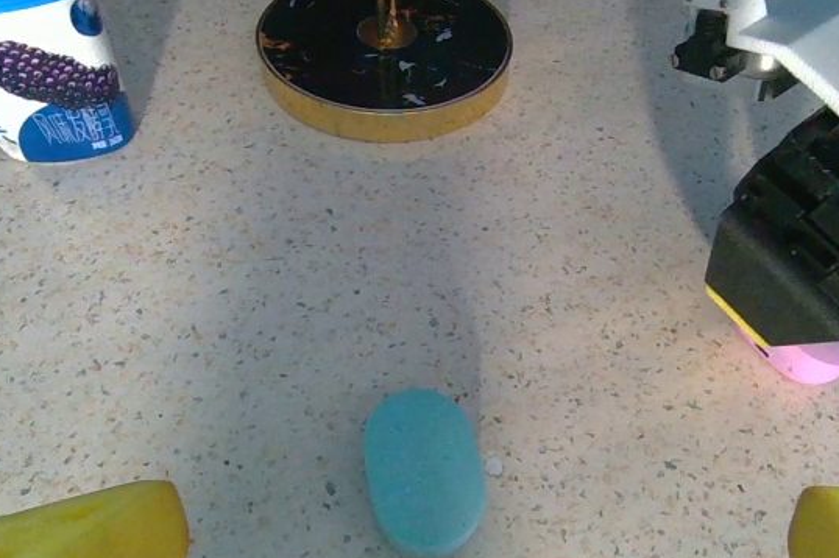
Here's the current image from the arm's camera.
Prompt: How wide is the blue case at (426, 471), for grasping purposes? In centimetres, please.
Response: Somewhere near 4.1cm.

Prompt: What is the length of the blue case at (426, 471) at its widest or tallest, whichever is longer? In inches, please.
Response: I'd say 2.4in.

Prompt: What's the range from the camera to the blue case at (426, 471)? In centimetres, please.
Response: Its depth is about 21.2cm.

